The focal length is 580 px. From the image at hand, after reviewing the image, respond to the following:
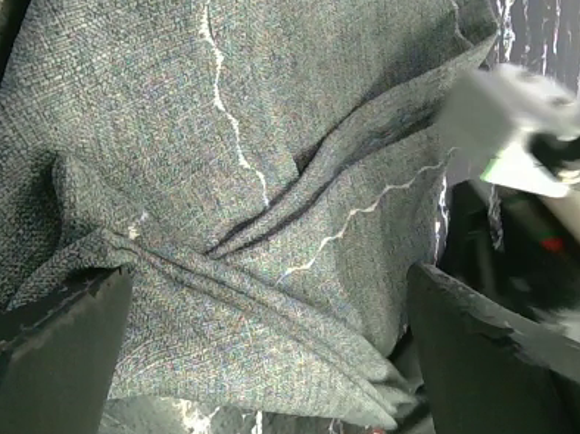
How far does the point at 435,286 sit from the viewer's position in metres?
0.13

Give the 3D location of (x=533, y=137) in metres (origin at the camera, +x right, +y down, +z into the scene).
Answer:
(0.075, -0.025, 0.179)

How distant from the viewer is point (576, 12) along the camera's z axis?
56.1 centimetres

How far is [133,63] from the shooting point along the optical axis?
0.15 meters

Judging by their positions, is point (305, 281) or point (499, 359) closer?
point (499, 359)

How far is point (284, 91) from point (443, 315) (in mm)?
111

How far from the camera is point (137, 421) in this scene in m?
0.18

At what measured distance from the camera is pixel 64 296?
11.1 cm

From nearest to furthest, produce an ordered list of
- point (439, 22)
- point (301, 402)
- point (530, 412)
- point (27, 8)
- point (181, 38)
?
point (530, 412) < point (27, 8) < point (181, 38) < point (301, 402) < point (439, 22)

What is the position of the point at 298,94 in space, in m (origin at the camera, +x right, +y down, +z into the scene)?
(0.003, -0.045, 0.211)

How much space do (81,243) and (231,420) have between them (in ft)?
0.38

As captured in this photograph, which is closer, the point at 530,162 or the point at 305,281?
the point at 530,162

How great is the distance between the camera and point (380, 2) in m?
0.25

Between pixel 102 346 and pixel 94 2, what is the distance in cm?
8.1

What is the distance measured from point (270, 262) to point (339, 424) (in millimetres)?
142

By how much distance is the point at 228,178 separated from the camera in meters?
0.18

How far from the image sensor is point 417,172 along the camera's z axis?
27.1 cm

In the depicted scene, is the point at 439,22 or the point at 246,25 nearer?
the point at 246,25

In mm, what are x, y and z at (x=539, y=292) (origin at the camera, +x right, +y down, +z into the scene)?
(98, 29, 229)

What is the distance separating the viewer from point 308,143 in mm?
221

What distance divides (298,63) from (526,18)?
29.9cm

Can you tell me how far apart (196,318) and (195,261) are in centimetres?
1.7

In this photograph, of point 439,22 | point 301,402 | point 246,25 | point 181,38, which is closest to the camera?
point 181,38
